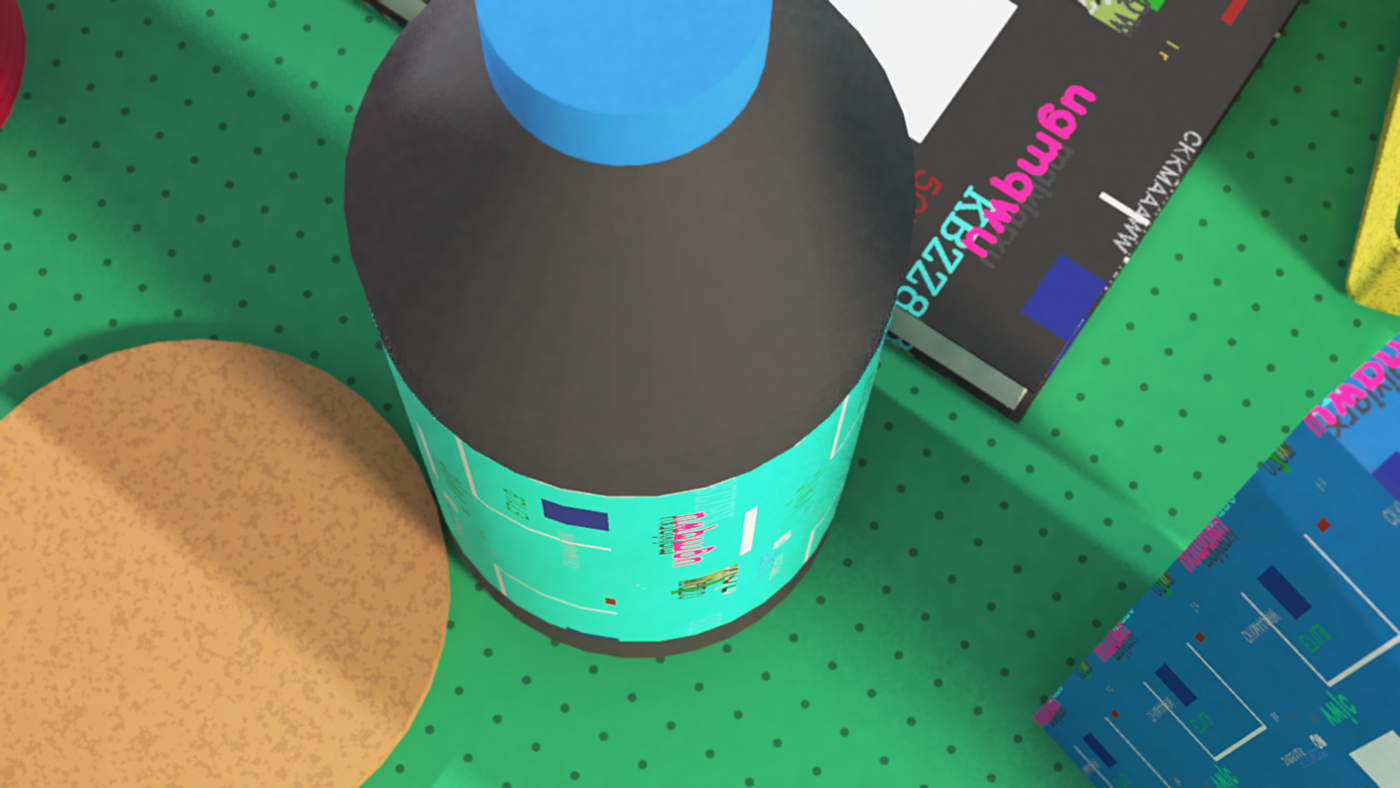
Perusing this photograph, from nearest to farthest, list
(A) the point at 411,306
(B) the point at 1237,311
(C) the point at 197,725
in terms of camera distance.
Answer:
(A) the point at 411,306 < (C) the point at 197,725 < (B) the point at 1237,311

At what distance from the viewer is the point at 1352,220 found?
423 mm

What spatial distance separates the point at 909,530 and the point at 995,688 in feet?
0.100

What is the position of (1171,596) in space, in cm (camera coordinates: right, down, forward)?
(5.9, 2.5, 29.6)

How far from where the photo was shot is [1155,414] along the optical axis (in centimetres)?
41.2

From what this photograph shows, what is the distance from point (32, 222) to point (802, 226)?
0.655 feet

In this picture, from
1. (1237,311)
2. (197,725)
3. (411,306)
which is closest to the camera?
(411,306)

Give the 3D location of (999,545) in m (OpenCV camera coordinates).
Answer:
(0.051, 0.026, 0.405)

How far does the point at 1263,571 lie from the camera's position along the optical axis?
0.264 m

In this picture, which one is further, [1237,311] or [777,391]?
[1237,311]

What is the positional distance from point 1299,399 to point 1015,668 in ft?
0.229

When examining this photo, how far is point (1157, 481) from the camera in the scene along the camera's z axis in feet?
1.340

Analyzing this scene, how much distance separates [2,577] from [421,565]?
7.0cm

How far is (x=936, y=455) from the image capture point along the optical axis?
1.343 ft

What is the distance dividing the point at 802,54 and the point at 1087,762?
16.1 centimetres

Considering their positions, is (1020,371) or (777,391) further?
(1020,371)

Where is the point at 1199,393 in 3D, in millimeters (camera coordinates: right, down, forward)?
(87, 0, 413)

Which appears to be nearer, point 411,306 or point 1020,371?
point 411,306

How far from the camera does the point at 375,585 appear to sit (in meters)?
0.397

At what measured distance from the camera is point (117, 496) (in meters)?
0.401

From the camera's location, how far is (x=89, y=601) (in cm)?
39.6

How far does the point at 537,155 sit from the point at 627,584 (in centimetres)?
10.5

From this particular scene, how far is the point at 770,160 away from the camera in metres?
0.260
